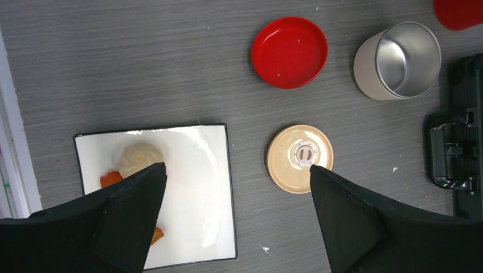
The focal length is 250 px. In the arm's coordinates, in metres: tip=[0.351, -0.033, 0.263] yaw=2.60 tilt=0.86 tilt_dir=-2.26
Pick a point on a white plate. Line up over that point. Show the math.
White plate: at (195, 219)
Spot straight below the gripper: (213, 146)
Offset right in the image ≈ -0.027 m
Offset up in the image ≈ -0.114 m
Image right, in the arm's axes = (cos(yaw), sin(yaw)) = (cos(2.60), sin(2.60)) = (-0.857, 0.516)
Image up, in the arm's axes = (-sin(yaw), cos(yaw)) = (-0.516, -0.857)
Move = offset right × image right + offset up × image up = -0.027 × (-0.857, 0.516) + (-0.114) × (-0.516, -0.857) = (0.082, 0.084) m
Goal = tip + move = (0.351, -0.033) + (0.082, 0.084) = (0.433, 0.051) m
Length of the move = √(0.082² + 0.084²) = 0.117 m
Lined up to begin with (within 0.02 m)? 0.117 ≥ 0.02, so no
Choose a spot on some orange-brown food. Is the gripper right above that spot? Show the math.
Orange-brown food: at (111, 176)
Spot straight below the gripper: (213, 146)
Offset right in the image ≈ -0.145 m
Offset up in the image ≈ -0.042 m
Image right, in the arm's axes = (cos(yaw), sin(yaw)) = (cos(2.60), sin(2.60)) = (-0.857, 0.516)
Image up, in the arm's axes = (-sin(yaw), cos(yaw)) = (-0.516, -0.857)
Move = offset right × image right + offset up × image up = -0.145 × (-0.857, 0.516) + (-0.042) × (-0.516, -0.857) = (0.146, -0.039) m
Goal = tip + move = (0.351, -0.033) + (0.146, -0.039) = (0.497, -0.072) m
Length of the move = √(0.146² + (-0.039)²) = 0.151 m
Lined up (within 0.02 m)? 0.151 ≥ 0.02, so no
